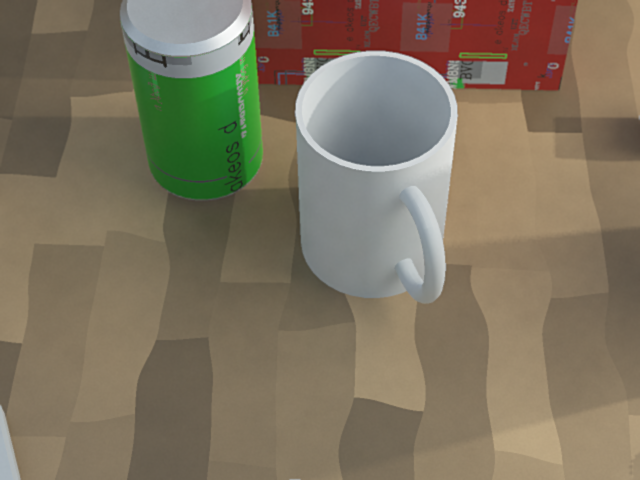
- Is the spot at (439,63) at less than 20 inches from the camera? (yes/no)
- no
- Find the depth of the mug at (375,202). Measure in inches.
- 23.2 inches.
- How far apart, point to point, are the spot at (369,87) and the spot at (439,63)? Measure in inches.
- Close to 4.2 inches.
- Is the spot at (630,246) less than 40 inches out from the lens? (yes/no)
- yes
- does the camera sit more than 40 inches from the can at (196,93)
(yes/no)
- no
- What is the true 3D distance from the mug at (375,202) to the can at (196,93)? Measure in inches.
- The distance is about 4.3 inches.
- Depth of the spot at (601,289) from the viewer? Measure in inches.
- 25.9 inches from the camera.
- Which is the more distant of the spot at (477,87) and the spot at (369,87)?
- The more distant is the spot at (477,87).
